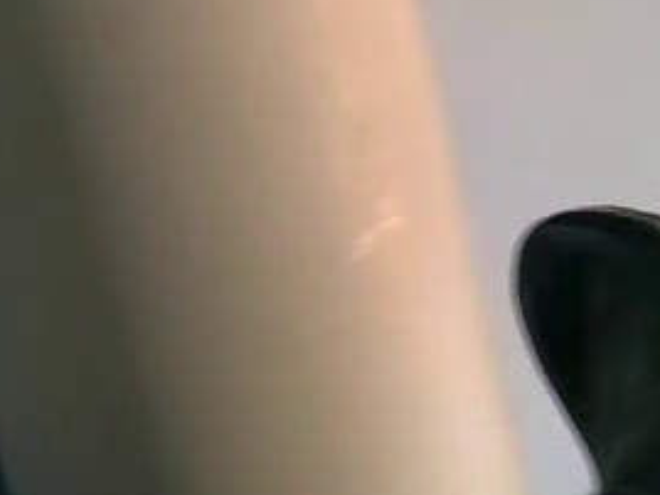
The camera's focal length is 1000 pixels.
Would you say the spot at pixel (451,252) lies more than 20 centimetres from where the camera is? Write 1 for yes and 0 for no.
0

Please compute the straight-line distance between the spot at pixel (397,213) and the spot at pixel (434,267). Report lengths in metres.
Somewhere around 0.006 metres.

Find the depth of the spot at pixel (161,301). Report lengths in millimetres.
It's about 58 millimetres away.

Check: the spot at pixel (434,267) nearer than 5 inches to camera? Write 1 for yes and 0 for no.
1

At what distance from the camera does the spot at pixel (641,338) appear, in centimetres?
8.1 centimetres, roughly.

